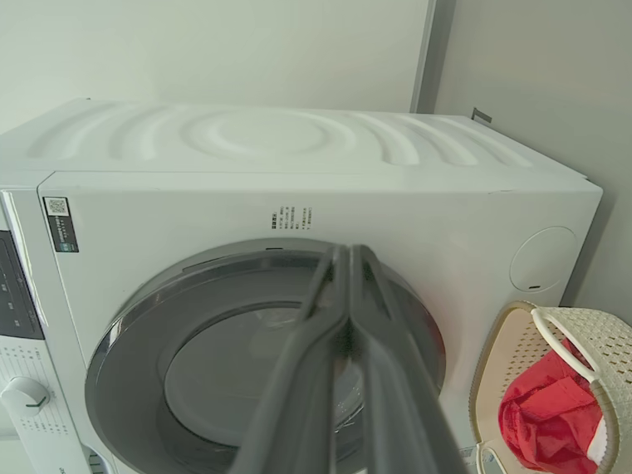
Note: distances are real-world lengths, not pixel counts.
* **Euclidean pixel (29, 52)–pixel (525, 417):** 954 mm.
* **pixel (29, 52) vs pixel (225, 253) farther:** Pixel (29, 52).
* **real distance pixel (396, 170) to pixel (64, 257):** 296 mm.
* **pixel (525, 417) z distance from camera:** 428 mm.
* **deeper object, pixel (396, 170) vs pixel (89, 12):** Pixel (89, 12).
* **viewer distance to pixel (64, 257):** 349 mm.
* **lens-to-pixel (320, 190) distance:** 332 mm.
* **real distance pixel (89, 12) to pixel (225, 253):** 641 mm.
